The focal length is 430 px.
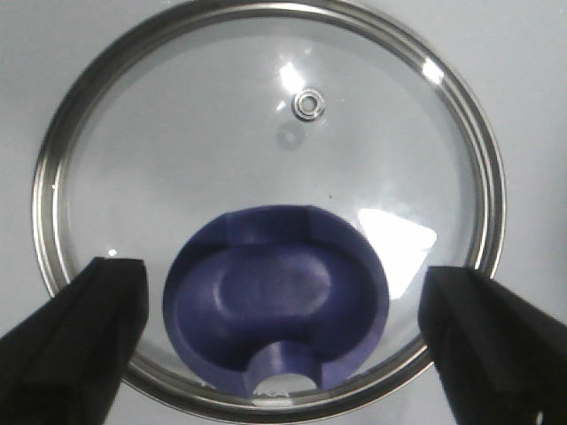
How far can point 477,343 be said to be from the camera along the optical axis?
79 mm

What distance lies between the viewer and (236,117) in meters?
0.158

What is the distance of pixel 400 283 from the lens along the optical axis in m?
0.181

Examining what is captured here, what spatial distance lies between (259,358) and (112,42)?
11.2 centimetres

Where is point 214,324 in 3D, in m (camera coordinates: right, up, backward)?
(-0.020, -0.037, -0.124)

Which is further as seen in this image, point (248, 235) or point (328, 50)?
point (328, 50)

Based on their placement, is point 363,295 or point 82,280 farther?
point 363,295

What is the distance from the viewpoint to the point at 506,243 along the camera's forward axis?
0.583 ft

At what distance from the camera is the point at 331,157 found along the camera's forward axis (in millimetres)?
163

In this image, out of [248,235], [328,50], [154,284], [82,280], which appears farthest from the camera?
[154,284]

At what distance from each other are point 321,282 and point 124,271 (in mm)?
55

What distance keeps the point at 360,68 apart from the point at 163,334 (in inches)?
5.22

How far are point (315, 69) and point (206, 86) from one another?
3.9 cm

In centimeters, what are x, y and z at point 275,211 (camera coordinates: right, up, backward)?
(-0.2, -0.5, -11.5)

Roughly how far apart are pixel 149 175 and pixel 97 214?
0.084 feet

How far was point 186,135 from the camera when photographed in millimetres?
159

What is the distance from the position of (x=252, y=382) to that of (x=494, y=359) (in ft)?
0.240

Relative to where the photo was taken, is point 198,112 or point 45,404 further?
point 198,112

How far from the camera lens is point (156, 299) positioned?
0.179 meters

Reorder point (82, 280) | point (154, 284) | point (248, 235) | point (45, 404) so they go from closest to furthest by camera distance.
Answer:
point (45, 404)
point (82, 280)
point (248, 235)
point (154, 284)

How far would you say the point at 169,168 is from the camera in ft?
0.534

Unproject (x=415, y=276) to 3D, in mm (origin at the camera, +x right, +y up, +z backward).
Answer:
(54, -35, -180)

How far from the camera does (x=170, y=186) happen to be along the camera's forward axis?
0.165m
